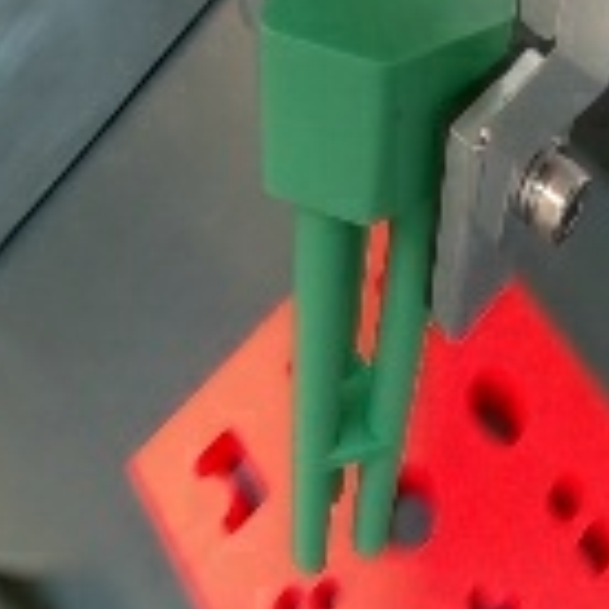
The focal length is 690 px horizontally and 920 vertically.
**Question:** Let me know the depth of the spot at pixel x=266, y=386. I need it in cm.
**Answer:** 41.6 cm

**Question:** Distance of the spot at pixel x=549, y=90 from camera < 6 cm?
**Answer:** no

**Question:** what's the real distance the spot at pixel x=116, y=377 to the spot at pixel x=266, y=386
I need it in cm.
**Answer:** 13.3 cm

